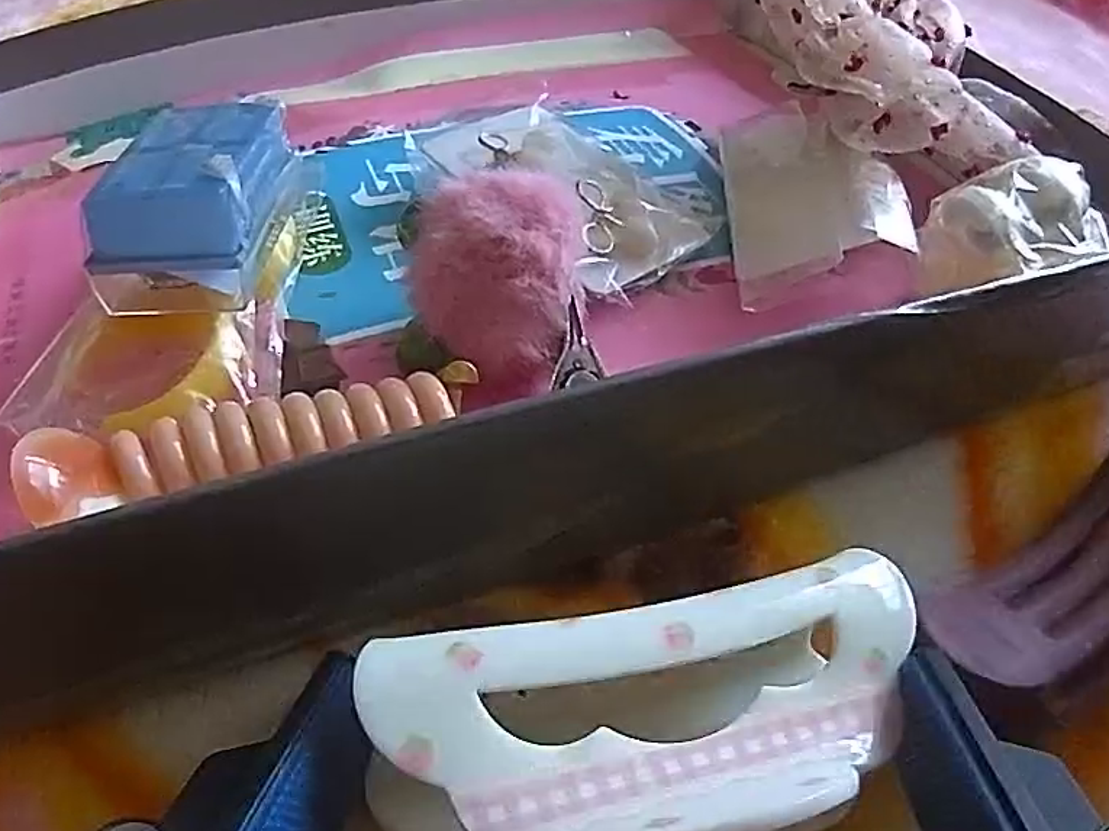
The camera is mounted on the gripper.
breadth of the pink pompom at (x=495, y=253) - 2.9 cm
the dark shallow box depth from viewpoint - 9.6 cm
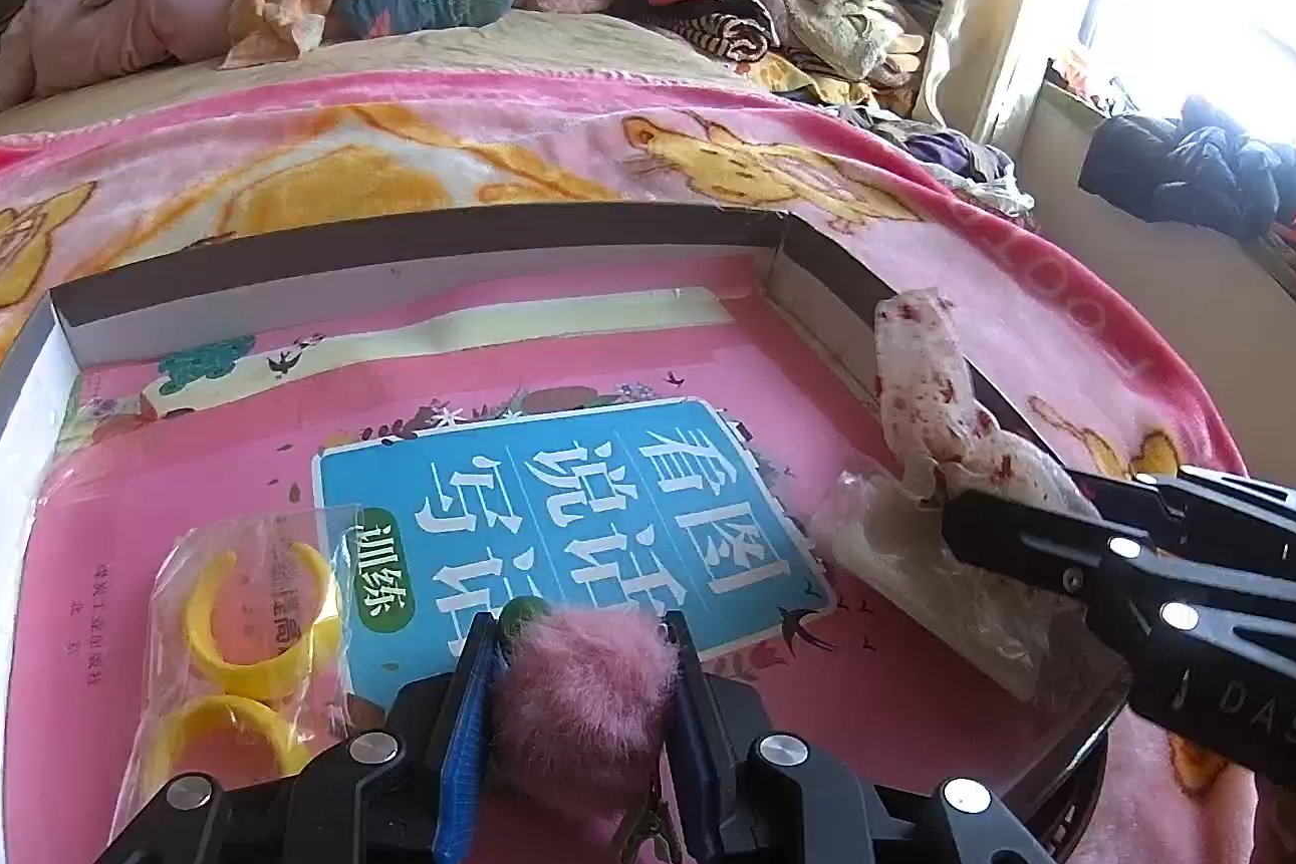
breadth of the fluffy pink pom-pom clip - 2.8 cm
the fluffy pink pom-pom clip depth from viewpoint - 9.3 cm
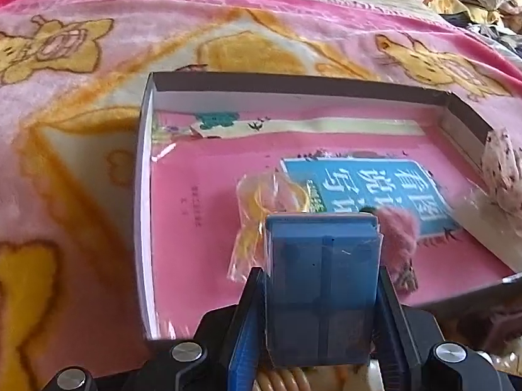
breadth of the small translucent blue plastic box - 2.9 cm
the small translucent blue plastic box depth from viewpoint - 9.8 cm
